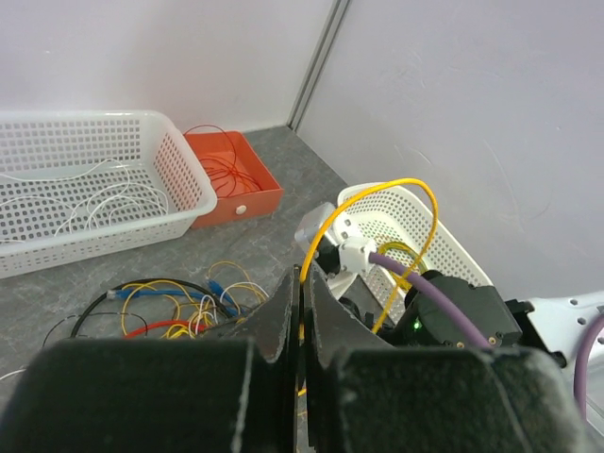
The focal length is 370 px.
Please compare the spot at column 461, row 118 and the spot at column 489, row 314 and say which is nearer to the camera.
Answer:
spot at column 489, row 314
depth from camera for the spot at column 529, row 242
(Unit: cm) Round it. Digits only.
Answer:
73
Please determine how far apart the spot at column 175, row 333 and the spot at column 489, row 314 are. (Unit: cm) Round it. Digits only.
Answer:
43
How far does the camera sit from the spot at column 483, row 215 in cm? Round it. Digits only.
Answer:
78
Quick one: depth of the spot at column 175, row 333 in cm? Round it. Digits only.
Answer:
53
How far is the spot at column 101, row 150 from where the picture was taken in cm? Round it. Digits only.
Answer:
66
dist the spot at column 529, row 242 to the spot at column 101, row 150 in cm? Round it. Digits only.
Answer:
83
